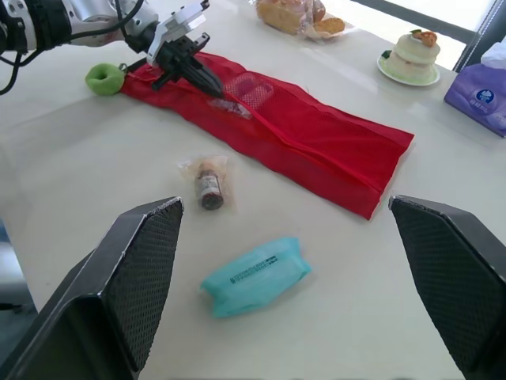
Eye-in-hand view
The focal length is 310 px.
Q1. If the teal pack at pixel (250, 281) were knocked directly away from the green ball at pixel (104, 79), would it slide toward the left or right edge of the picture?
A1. right

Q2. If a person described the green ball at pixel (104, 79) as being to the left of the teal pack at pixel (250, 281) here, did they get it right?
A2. yes

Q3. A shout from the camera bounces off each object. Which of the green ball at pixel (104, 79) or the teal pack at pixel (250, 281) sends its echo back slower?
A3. the green ball

